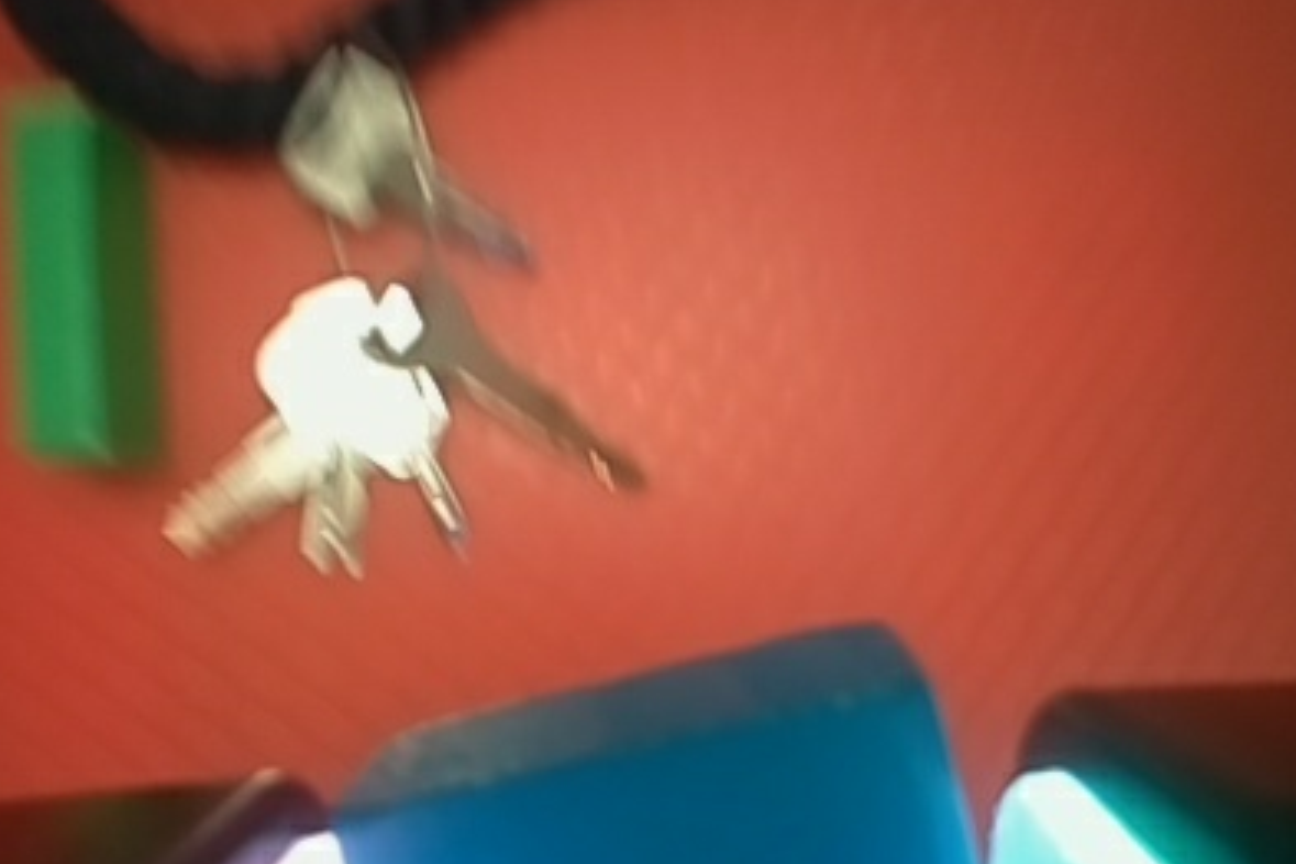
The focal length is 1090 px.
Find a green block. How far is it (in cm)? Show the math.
Location: (74, 173)
Edges: (12, 284), (153, 276)
Apparent span = √((153 − 12)² + (284 − 276)²) = 141 px
Actual span ≈ 2.4 cm
Depth = focal length × actual span ÷ apparent span = 1090 × 2.4 ÷ 141 = 18.6 cm
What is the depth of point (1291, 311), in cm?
21.3
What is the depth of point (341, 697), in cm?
19.8
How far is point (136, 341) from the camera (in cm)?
18.7
